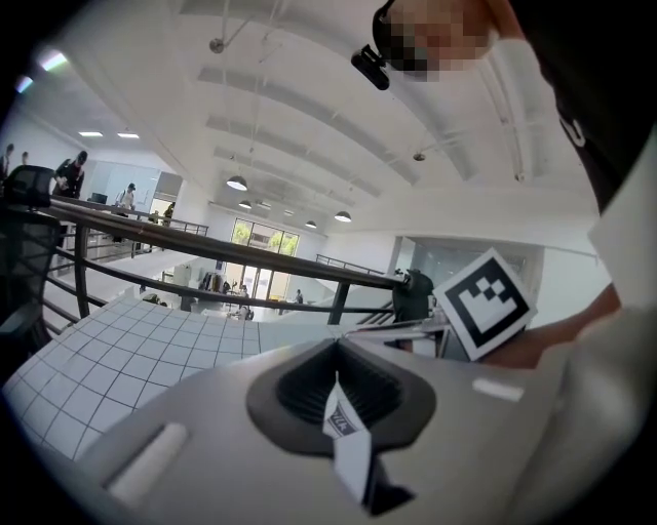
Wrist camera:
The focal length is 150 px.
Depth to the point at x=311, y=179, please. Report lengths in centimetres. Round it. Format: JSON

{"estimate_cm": 482}

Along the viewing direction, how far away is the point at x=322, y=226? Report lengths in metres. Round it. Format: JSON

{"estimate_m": 6.47}

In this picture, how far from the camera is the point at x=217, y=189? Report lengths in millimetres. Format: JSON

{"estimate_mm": 4802}

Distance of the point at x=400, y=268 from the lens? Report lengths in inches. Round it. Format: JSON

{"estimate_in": 188}

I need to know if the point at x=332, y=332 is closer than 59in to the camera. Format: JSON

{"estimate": true}

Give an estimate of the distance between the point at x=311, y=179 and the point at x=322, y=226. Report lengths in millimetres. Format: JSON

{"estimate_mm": 2084}

